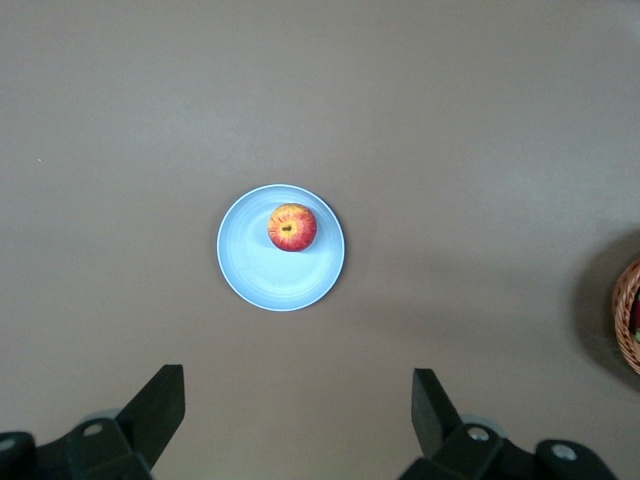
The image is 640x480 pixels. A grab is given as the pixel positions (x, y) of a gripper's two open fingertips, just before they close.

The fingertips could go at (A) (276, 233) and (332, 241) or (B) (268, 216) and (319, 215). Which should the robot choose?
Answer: B

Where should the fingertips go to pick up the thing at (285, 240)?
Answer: [[276, 202], [311, 250]]

